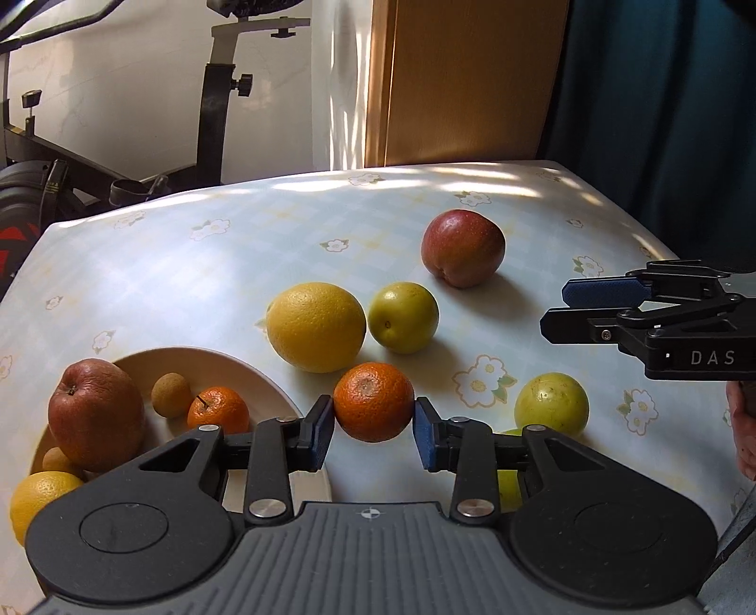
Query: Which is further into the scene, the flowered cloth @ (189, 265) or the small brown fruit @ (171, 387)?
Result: the flowered cloth
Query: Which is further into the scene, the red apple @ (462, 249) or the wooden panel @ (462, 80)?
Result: the wooden panel
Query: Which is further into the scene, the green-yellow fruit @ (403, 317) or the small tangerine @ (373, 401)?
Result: the green-yellow fruit
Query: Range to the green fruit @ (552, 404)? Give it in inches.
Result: around 6.9in
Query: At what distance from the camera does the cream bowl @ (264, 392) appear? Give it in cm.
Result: around 19.0cm
